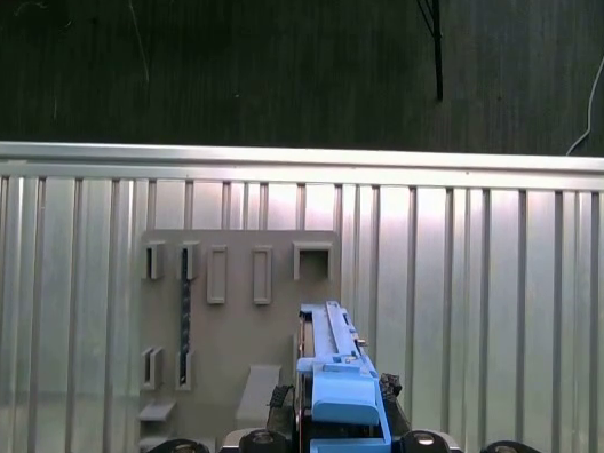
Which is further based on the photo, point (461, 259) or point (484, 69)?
point (484, 69)

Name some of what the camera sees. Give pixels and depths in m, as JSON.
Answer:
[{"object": "grey holder", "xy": [239, 312], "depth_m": 0.467}]

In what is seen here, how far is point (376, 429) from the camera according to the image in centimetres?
12.6

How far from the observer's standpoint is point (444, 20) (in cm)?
127.3

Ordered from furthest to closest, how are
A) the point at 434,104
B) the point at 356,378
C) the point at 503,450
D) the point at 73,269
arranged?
the point at 434,104 > the point at 73,269 > the point at 356,378 > the point at 503,450

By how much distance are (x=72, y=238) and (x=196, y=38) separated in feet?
3.172

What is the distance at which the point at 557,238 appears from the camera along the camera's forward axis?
0.481 m

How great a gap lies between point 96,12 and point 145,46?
0.581 ft

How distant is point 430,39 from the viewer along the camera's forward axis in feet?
4.165

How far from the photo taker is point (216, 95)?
1.268 m

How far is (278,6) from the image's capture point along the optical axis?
1.270 metres

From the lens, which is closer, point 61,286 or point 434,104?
point 61,286

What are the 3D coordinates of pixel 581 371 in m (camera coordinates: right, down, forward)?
(0.300, 0.155, 0.481)

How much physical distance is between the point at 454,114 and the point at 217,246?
3.337ft

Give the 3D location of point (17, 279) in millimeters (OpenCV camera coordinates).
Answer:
(-301, 56, 478)

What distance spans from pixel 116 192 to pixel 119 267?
3.10 inches

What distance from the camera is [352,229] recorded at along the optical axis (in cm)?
48.1

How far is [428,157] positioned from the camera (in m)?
0.478
